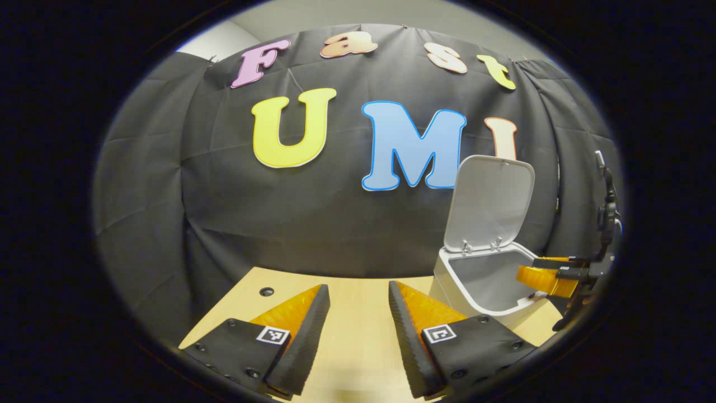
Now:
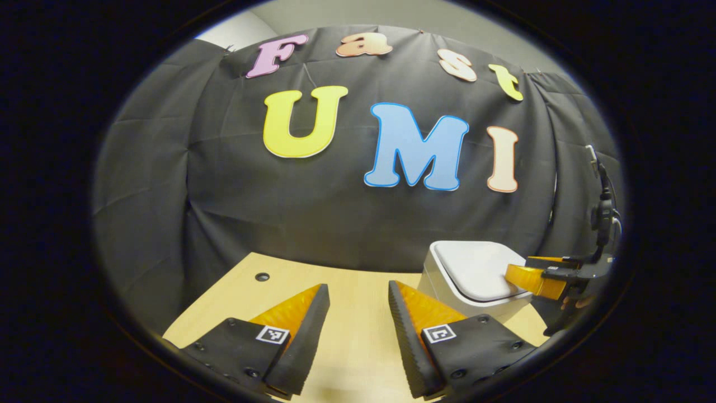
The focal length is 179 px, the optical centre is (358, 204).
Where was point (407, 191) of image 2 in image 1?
[408, 192]
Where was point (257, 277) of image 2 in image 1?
[262, 292]
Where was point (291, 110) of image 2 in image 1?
[279, 117]
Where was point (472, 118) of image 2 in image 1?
[468, 111]
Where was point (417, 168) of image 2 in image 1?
[417, 168]
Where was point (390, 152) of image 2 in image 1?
[386, 153]
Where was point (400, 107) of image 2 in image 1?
[393, 105]
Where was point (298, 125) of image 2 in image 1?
[288, 132]
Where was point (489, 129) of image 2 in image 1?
[486, 120]
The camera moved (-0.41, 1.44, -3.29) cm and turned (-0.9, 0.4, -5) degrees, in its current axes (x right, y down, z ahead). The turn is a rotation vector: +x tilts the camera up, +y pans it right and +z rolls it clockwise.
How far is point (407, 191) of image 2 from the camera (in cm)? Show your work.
In image 1: (408, 192)
Lens distortion: small
With the camera's turn undone = (408, 192) rotated by (0.9, -0.4, 5) degrees = (408, 194)
Parallax in y = 194 - 191 = 3 px, too small to triangulate
Estimated depth ≈ 64.1 cm
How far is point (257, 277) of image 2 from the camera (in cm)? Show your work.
In image 1: (262, 292)
Lens distortion: too large to triangulate
Estimated depth ≈ 59.2 cm
